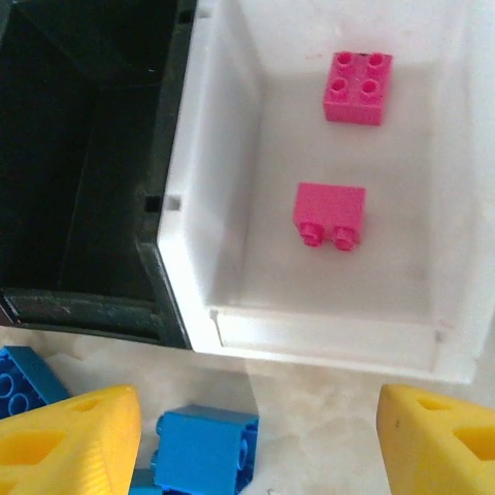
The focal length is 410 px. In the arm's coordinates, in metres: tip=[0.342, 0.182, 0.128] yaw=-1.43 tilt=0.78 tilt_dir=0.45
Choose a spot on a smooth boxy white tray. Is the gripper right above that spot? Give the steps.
Smooth boxy white tray: at (339, 345)
Going straight down, the gripper lands at: (326, 385)
Error right in the image ≈ 0.011 m
Error up in the image ≈ 0.018 m
Image right, in the arm's axes = (cos(yaw), sin(yaw)) = (cos(-1.43), sin(-1.43)) = (0.140, -0.990)
Image up, in the arm's axes = (-sin(yaw), cos(yaw)) = (0.990, 0.140)
Move = error right × image right + error up × image up = 0.011 × (0.140, -0.990) + 0.018 × (0.990, 0.140) = (0.019, -0.008) m
Goal = tip + move = (0.342, 0.182) + (0.019, -0.008) = (0.361, 0.174) m
Distance to move = √(0.019² + (-0.008)²) = 0.021 m
Lined up (within 0.02 m)? 0.021 ≥ 0.02, so no
